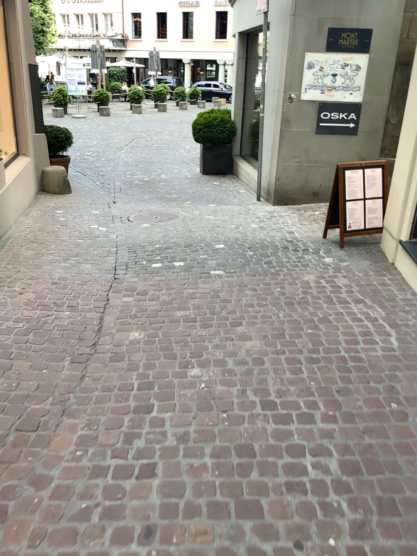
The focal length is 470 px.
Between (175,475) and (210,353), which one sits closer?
(175,475)

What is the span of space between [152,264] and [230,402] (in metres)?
2.26

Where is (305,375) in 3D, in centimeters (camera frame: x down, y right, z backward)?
(55, 55, -265)

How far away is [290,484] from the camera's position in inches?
75.3

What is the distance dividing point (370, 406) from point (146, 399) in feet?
3.73

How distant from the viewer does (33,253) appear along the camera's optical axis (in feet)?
15.2

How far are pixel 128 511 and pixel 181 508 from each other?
0.20 meters

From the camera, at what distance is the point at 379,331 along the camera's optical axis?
3.14 metres

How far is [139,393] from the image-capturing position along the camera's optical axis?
2519mm

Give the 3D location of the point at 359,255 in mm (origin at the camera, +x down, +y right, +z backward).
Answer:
(-218, 1490, -4665)

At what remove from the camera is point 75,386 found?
101 inches

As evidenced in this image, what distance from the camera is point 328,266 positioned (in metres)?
4.36

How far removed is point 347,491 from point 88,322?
207 centimetres

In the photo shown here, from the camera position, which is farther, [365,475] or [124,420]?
[124,420]

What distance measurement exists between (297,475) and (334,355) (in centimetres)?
104

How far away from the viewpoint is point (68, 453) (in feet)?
6.83

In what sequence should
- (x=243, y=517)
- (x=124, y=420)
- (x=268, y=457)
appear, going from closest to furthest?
(x=243, y=517) < (x=268, y=457) < (x=124, y=420)

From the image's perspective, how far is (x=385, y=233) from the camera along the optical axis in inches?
187

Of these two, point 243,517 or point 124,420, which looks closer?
point 243,517

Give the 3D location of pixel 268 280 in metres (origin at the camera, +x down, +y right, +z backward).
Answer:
(0.02, 0.51, -4.06)

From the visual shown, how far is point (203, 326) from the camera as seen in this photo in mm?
3259

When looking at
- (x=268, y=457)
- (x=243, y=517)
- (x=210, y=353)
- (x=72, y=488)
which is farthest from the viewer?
(x=210, y=353)

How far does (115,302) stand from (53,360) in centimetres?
91
